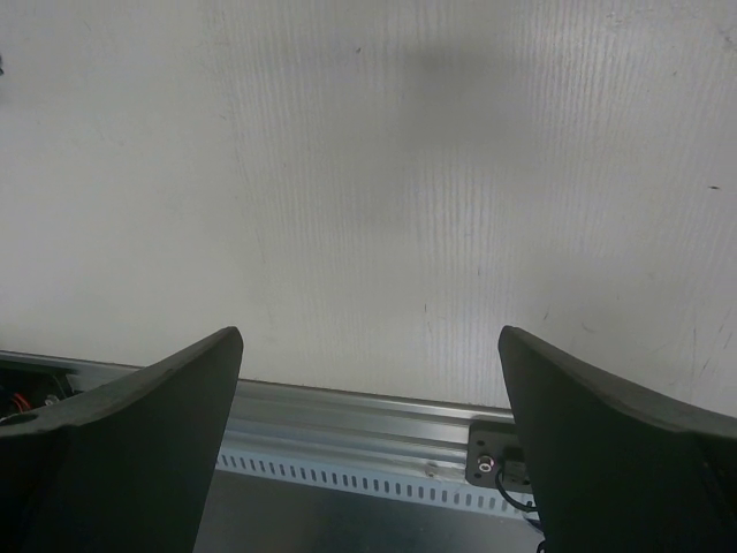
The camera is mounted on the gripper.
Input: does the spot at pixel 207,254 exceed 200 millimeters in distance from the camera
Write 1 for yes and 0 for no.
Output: 1
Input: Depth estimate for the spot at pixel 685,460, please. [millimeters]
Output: 62 millimeters
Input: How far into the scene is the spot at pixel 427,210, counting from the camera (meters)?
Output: 0.289 meters
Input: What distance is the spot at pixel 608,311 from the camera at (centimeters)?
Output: 29.5 centimeters
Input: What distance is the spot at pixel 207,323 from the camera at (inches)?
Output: 14.9 inches
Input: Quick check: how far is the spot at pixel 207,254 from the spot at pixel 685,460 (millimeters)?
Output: 332 millimeters
